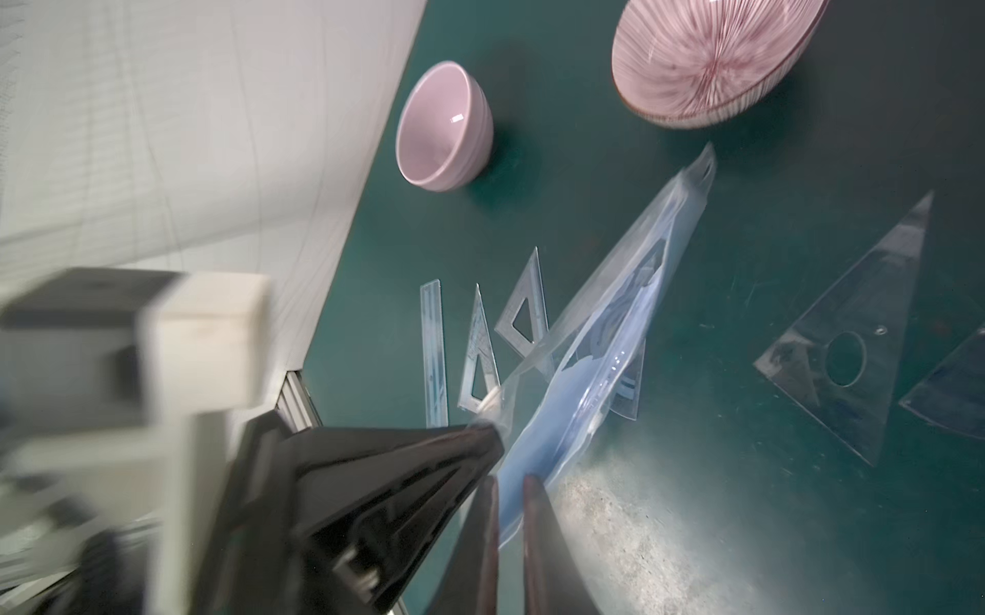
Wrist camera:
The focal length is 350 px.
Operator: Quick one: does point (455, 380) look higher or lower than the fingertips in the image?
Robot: Higher.
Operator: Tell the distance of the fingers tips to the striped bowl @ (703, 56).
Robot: 0.287 meters.
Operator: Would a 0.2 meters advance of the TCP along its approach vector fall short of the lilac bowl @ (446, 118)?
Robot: Yes.
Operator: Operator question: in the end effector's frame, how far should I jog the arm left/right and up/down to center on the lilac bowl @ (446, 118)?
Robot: 0.068 meters left; 0.085 meters up.
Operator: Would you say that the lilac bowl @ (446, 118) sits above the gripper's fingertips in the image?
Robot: Yes.
